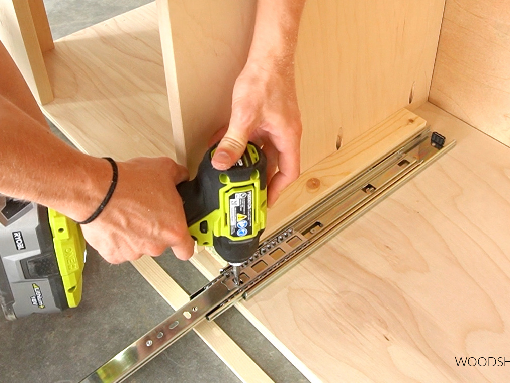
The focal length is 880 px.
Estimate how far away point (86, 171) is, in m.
0.774
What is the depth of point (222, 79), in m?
0.869
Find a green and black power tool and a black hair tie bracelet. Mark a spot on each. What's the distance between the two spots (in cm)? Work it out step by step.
Green and black power tool: pixel (228, 205), depth ≈ 82.2 cm
Black hair tie bracelet: pixel (108, 193), depth ≈ 78.6 cm
Offset in the image plane ≈ 10.5 cm
Depth offset = 82.2 − 78.6 = 3.6 cm
Distance = √(offset in the image plane² + depth offset²) = √(10.5² + 3.6²) = 11.1 cm
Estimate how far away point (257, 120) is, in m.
0.831
